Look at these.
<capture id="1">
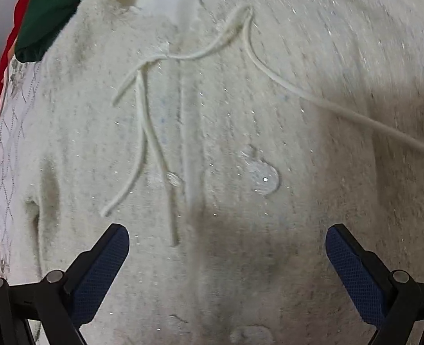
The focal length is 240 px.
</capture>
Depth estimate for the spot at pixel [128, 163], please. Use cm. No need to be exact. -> 20 centimetres
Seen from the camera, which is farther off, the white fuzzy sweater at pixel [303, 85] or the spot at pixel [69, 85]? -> The spot at pixel [69, 85]
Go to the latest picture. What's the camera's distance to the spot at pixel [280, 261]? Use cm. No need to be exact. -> 14 centimetres
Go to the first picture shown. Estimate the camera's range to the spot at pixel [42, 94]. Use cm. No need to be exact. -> 28 centimetres
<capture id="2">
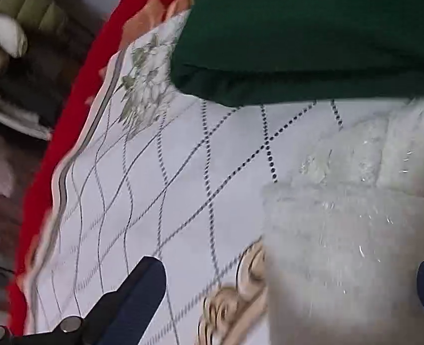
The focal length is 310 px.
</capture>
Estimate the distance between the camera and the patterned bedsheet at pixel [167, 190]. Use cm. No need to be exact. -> 28 centimetres
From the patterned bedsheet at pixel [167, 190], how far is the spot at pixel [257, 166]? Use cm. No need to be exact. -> 10 centimetres
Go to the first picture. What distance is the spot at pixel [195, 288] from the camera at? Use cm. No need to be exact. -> 16 centimetres
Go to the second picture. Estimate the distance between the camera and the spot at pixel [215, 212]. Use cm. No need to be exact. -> 24 centimetres
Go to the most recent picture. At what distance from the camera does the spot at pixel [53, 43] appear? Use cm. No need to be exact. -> 152 centimetres
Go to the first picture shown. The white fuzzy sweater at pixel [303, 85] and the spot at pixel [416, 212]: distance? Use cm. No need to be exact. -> 11 centimetres
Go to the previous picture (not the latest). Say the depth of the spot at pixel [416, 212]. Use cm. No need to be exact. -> 11 centimetres
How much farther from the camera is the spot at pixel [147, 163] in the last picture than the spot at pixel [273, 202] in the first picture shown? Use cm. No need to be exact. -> 17 centimetres
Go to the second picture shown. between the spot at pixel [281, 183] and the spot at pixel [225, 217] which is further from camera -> The spot at pixel [225, 217]
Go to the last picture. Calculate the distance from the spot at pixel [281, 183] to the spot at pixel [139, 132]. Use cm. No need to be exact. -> 21 centimetres
